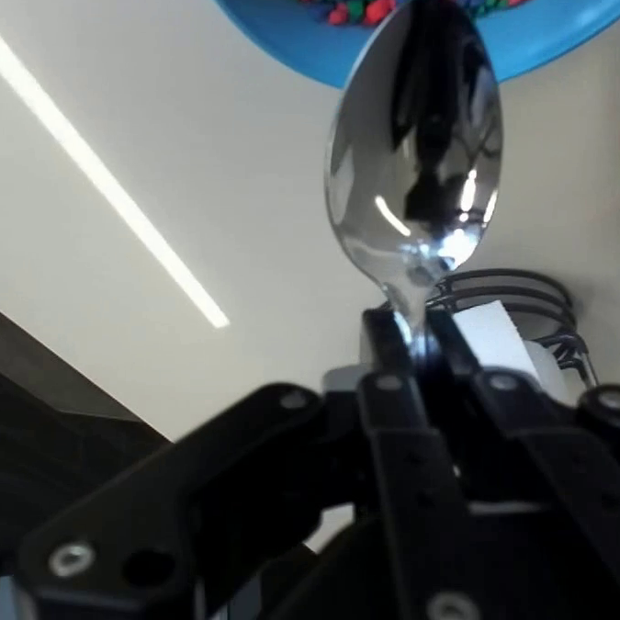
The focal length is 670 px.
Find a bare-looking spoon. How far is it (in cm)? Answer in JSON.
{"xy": [414, 140], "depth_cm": 14.5}
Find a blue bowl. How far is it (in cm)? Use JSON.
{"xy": [537, 30], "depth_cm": 25.1}
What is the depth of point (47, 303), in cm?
47.0
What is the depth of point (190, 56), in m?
0.316
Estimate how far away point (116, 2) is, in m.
0.292
